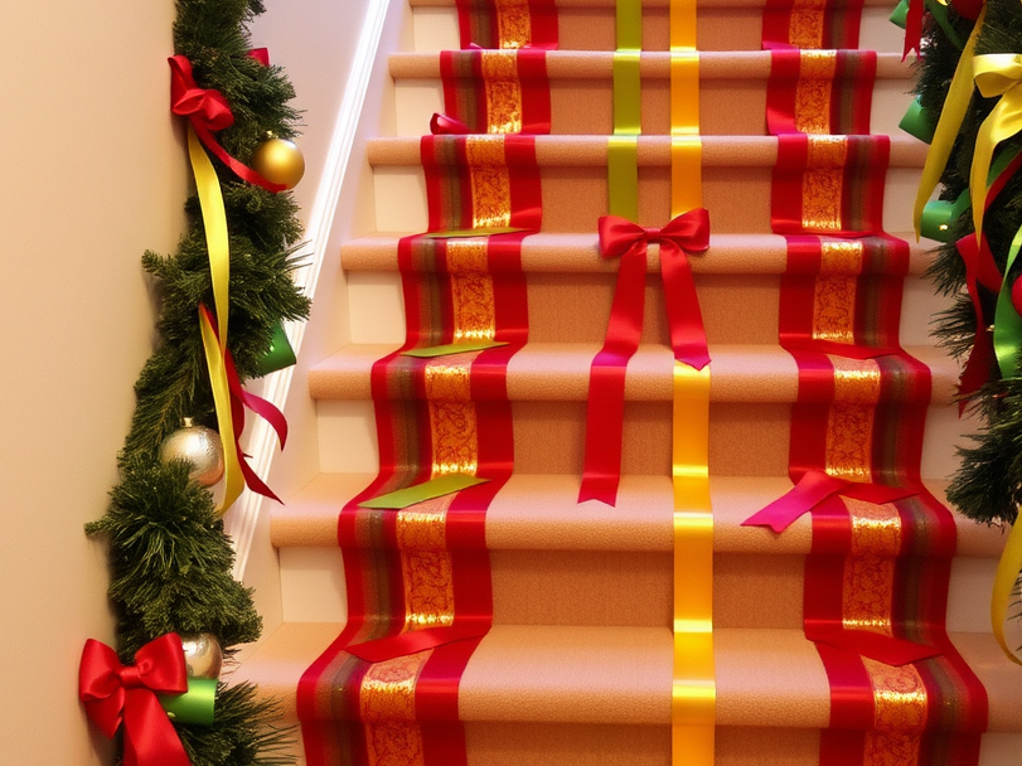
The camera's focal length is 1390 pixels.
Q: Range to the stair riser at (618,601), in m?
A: 1.9 meters
